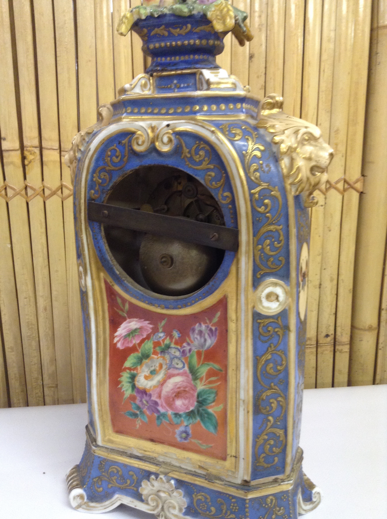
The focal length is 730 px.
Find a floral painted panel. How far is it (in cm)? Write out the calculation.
Position in the image: (169, 375)
Opposite edges: (105, 282), (200, 453)
Size in pixels = √((200 − 105)² + (453 − 282)²) = 196 px
Real size ≈ 13.0 cm
Distance from the camera = focal length × real size / size in pixels = 730 × 13.0 / 196 = 48.4 cm
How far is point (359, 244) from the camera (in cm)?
66.5
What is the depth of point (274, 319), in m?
0.453
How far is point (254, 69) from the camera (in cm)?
61.7
